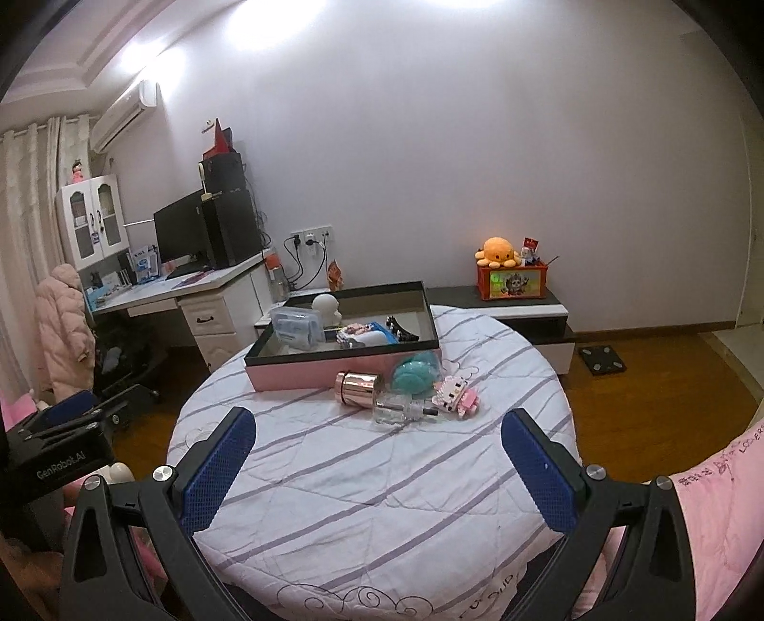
Does the orange plush appear somewhere other than right of the photo's centre?
(1) no (2) yes
Answer: (1)
In the image, which direction should the orange plush be nudged to increase its distance from the rose-gold cylinder @ x=354, y=389, right or left?
(1) left (2) right
Answer: (2)
Which statement about distance from the camera is true: the rose-gold cylinder @ x=354, y=389 is nearer or the orange plush is nearer?
(1) the orange plush is nearer (2) the rose-gold cylinder is nearer
Answer: (2)
Could the robot's hand less easily wrap fully around the rose-gold cylinder @ x=354, y=389 than around the orange plush?
(1) yes (2) no
Answer: (2)
If you could just squeeze the orange plush through an opening, would the rose-gold cylinder @ x=354, y=389 make it through that same opening?
(1) yes (2) no
Answer: (1)
If I tell someone to run a cable straight from the camera to one object, which needs less cable, the rose-gold cylinder @ x=354, y=389 or the orange plush?
(1) the orange plush (2) the rose-gold cylinder
Answer: (2)
